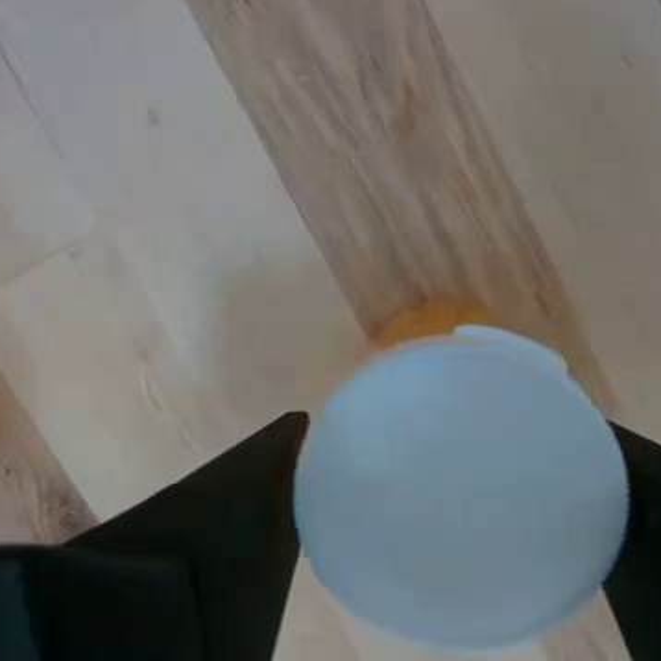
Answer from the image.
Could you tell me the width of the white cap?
4.4 centimetres
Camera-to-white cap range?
8.0 centimetres
